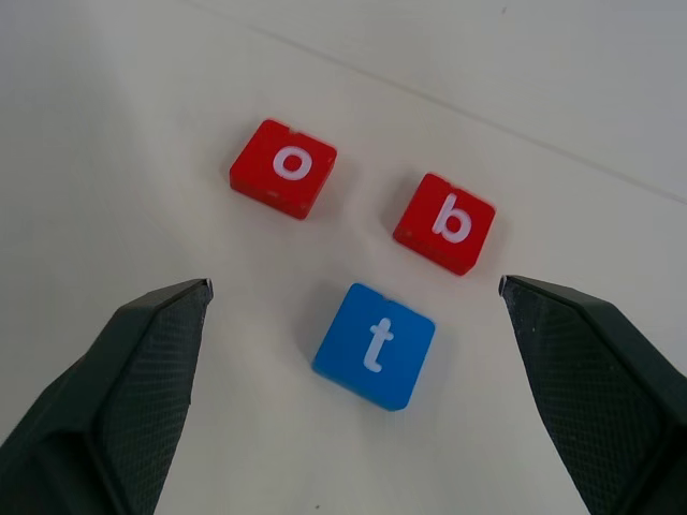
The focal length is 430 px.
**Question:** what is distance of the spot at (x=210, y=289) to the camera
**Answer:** 0.113m

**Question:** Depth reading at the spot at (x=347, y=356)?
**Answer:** 0.142m

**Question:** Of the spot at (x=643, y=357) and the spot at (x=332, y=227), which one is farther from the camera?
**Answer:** the spot at (x=332, y=227)

